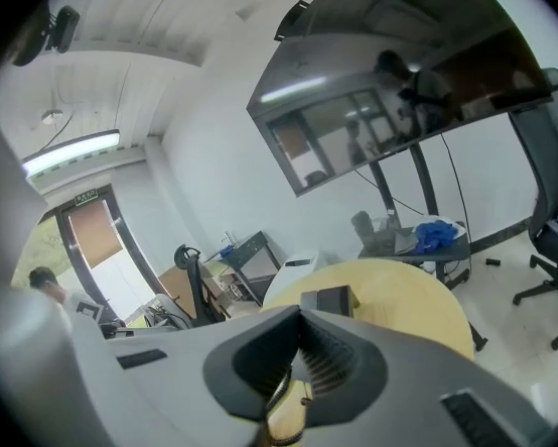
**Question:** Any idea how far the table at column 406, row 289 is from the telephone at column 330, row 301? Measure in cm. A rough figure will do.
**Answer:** ~18 centimeters

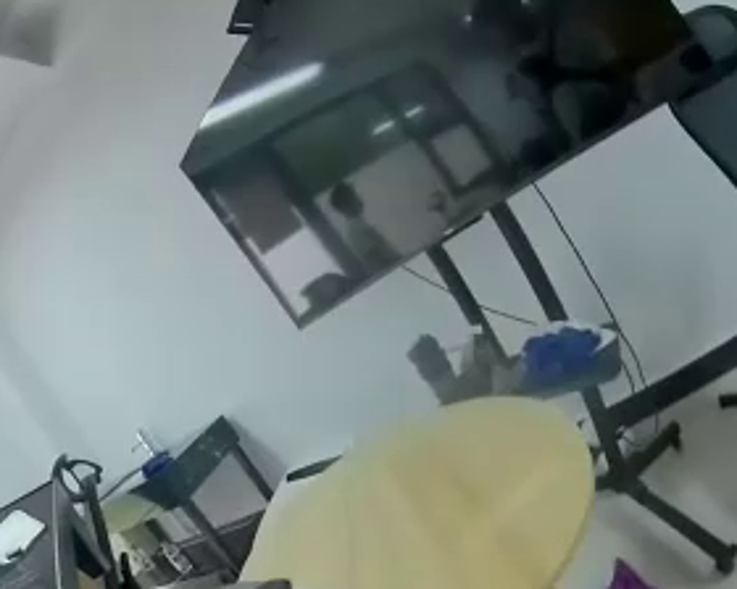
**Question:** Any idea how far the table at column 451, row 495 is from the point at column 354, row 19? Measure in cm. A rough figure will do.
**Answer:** ~89 centimeters

